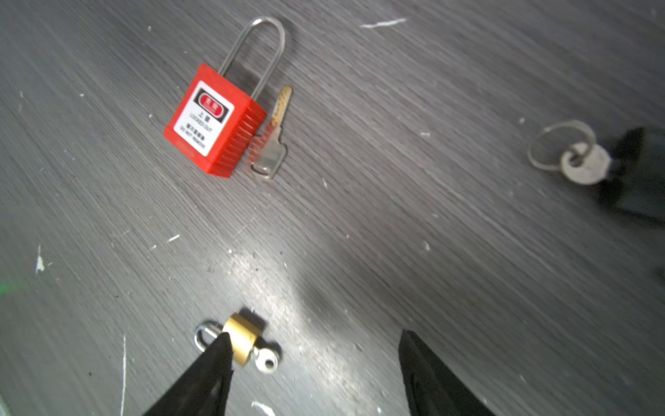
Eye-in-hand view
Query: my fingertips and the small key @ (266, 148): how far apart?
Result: I estimate 10 centimetres.
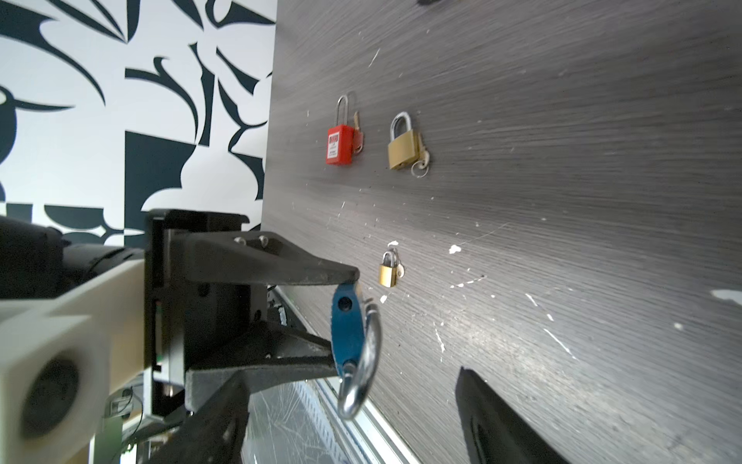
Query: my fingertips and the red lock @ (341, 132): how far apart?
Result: I estimate 30 centimetres.
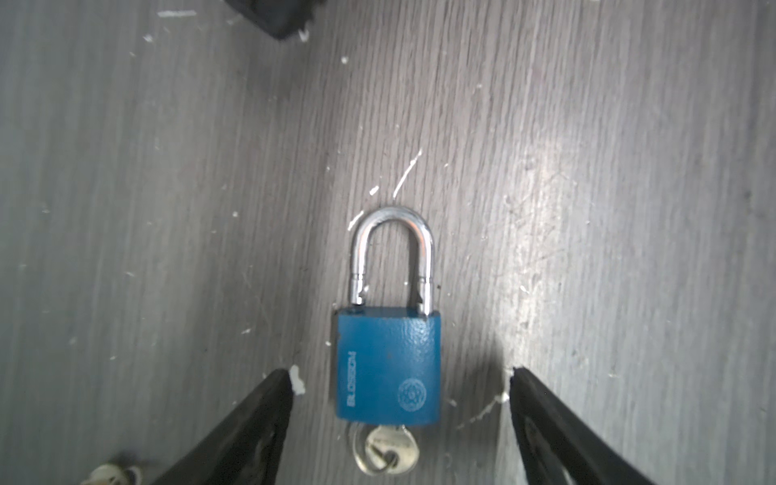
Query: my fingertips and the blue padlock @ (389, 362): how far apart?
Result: I estimate 1 centimetre.
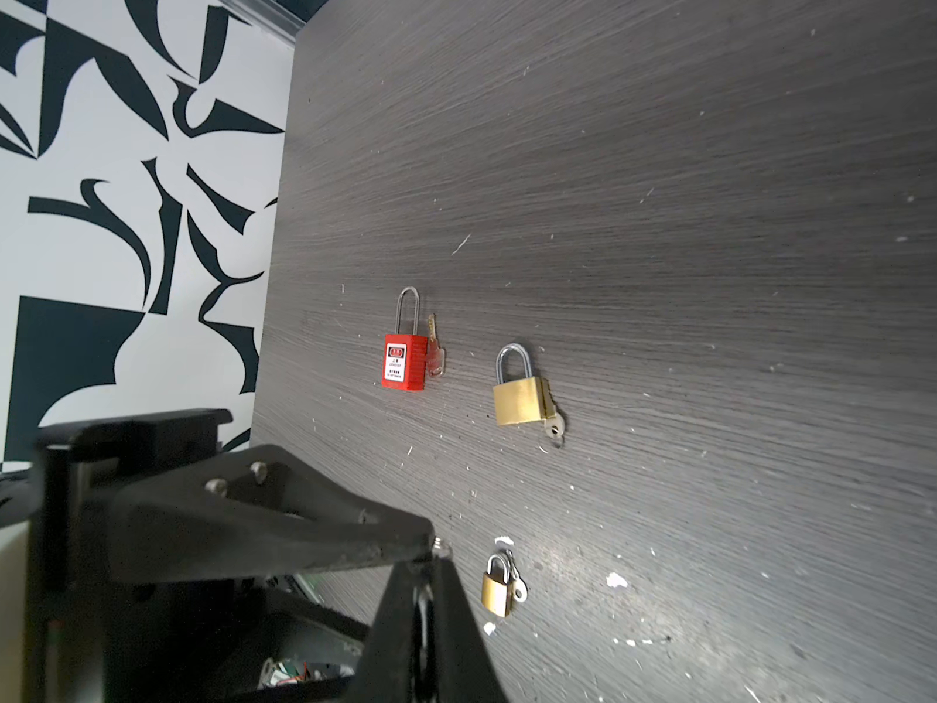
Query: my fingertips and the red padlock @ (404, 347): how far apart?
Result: I estimate 26 centimetres.
